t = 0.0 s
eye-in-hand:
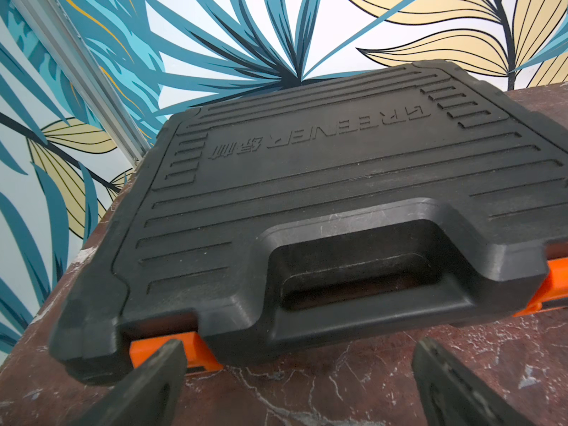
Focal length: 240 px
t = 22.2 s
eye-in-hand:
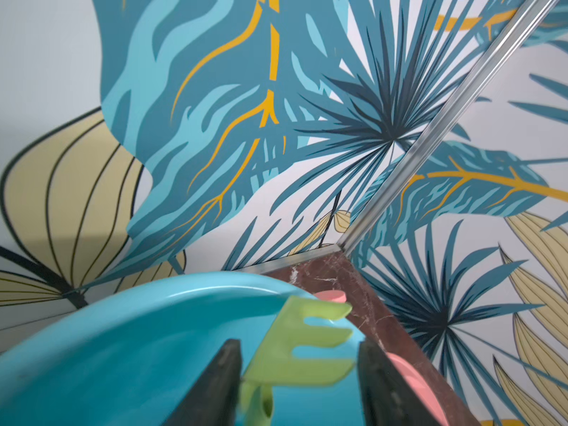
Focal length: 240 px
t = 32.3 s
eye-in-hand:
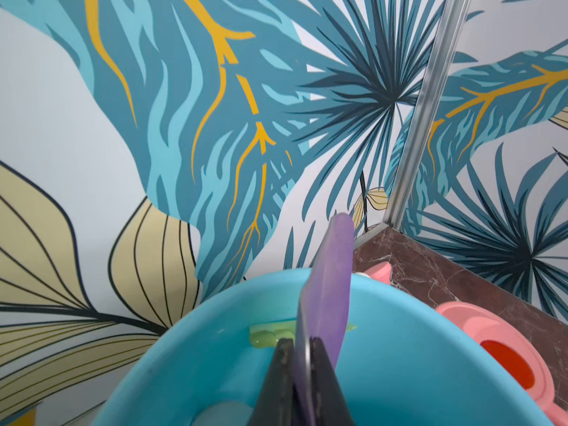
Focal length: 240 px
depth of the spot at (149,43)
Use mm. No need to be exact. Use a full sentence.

The spot at (149,43) sits 190 mm from the camera.

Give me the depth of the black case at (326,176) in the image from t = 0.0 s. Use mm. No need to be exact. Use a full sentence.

The black case at (326,176) in the image from t = 0.0 s lies at roughly 178 mm from the camera.

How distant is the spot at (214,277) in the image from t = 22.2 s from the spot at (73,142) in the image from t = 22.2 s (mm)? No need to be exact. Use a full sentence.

A string stretched from the spot at (73,142) in the image from t = 22.2 s to the spot at (214,277) in the image from t = 22.2 s would measure 140 mm.

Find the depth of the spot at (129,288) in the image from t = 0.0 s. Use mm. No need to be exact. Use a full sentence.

The picture puts the spot at (129,288) in the image from t = 0.0 s at a depth of 145 mm.

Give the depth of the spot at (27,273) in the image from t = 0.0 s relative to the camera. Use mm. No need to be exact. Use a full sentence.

The depth of the spot at (27,273) in the image from t = 0.0 s is 296 mm.

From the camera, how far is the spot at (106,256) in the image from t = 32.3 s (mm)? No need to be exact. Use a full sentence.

The picture puts the spot at (106,256) in the image from t = 32.3 s at a depth of 230 mm.

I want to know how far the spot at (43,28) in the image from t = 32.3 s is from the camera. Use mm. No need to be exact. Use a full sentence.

Seen from the camera, the spot at (43,28) in the image from t = 32.3 s lies at a depth of 156 mm.

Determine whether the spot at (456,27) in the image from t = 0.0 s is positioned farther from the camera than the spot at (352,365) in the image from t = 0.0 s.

yes

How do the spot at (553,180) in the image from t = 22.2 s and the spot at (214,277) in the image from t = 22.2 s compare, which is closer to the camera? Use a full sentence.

Looking at the spot at (553,180) in the image from t = 22.2 s and the spot at (214,277) in the image from t = 22.2 s, the camera sits closer to the spot at (214,277) in the image from t = 22.2 s.

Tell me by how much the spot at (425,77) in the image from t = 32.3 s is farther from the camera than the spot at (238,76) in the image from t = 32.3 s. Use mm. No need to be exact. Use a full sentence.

From the camera, the spot at (425,77) in the image from t = 32.3 s is more distant than the spot at (238,76) in the image from t = 32.3 s by 223 mm.

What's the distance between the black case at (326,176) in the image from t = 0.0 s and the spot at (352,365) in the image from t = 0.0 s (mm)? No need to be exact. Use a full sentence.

Between the black case at (326,176) in the image from t = 0.0 s and the spot at (352,365) in the image from t = 0.0 s, the distance is 126 mm.

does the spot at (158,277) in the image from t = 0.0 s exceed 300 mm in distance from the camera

no

